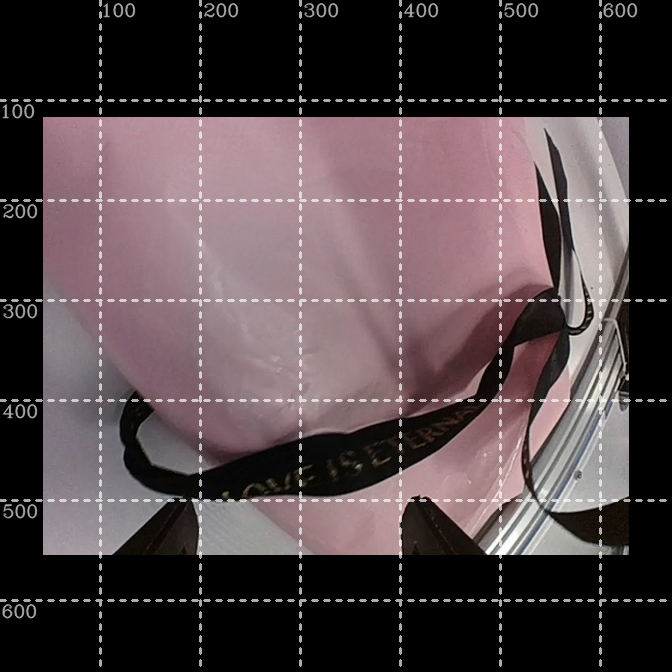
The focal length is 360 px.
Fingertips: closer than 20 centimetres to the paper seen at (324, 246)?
yes
